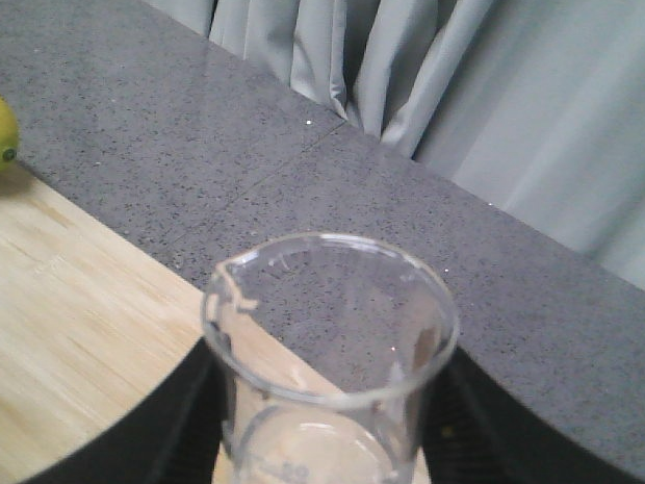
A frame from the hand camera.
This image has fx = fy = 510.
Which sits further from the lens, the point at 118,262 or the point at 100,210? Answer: point at 100,210
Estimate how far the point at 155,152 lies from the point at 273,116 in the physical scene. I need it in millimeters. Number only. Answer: 150
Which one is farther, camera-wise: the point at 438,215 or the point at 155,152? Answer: point at 438,215
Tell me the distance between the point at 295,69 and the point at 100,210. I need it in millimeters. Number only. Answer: 320
